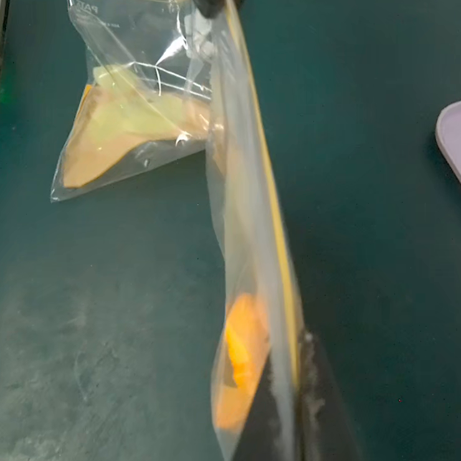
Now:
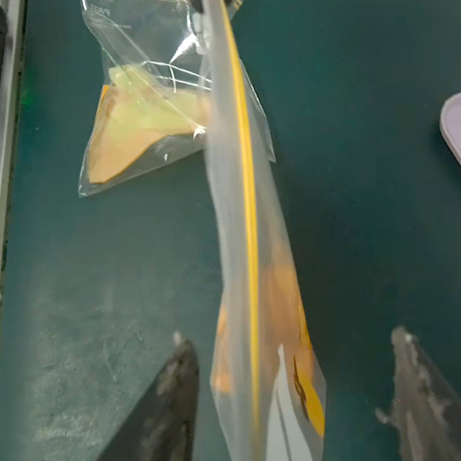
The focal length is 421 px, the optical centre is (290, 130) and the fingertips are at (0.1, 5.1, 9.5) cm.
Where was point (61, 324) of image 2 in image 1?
[29, 338]
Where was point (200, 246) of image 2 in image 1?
[182, 256]
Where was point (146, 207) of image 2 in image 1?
[125, 214]
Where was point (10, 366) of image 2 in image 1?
out of view
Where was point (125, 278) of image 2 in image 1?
[101, 289]
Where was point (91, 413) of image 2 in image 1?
[58, 438]
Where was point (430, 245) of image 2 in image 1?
[425, 259]
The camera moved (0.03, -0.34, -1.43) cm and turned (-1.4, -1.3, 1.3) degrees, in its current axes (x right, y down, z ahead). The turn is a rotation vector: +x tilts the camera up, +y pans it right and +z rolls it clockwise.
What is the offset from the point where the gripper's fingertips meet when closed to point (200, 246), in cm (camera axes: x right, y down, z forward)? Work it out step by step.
Same point in image 1: (182, 256)
Lens distortion: small
Without the rotation = (182, 256) rotated by (1.4, 1.3, -1.3) degrees = (196, 246)
Disparity in x = 196 - 200 = -4 px, too small to triangulate
Depth by eye ~ 31.6 cm
Right of the camera ~ -6.8 cm
Down from the camera ~ 8.1 cm
From the fingertips = (right, down, depth) - fingertips = (-6.8, 8.1, 31.6) - (0.1, 5.1, 9.5) = (-6.9, 3.0, 22.1) cm
Between the fingers? no
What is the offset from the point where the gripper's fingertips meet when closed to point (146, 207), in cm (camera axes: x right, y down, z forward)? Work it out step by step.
Same point in image 1: (125, 214)
Lens distortion: small
Without the rotation = (125, 214) rotated by (1.4, 1.3, -1.3) degrees = (138, 206)
Disparity in x = 138 - 146 = -8 px, too small to triangulate
Depth by eye ~ 33.1 cm
Right of the camera ~ -11.3 cm
Down from the camera ~ 5.7 cm
From the fingertips = (right, down, depth) - fingertips = (-11.3, 5.7, 33.1) - (0.1, 5.1, 9.5) = (-11.4, 0.6, 23.6) cm
Between the fingers? no
